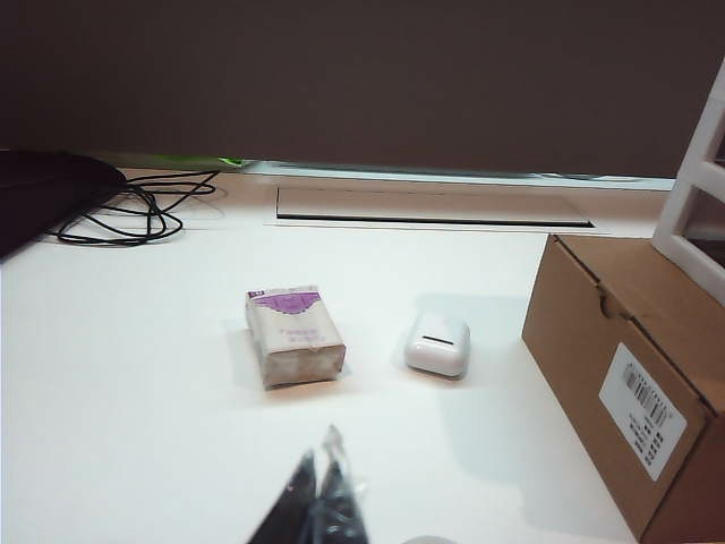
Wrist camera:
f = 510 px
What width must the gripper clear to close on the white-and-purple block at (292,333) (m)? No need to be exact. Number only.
0.05
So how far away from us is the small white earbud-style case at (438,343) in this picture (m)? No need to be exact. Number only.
0.34
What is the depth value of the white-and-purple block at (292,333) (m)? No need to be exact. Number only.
0.32
